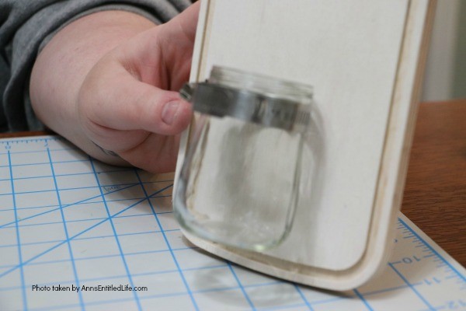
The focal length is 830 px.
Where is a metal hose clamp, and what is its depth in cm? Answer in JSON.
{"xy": [248, 106], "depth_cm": 54.2}
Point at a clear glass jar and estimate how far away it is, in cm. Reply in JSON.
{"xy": [242, 158], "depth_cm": 59.1}
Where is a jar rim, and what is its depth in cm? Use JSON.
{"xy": [261, 84], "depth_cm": 55.9}
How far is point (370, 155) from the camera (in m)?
0.563
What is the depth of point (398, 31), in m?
0.551
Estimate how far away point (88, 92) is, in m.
0.697
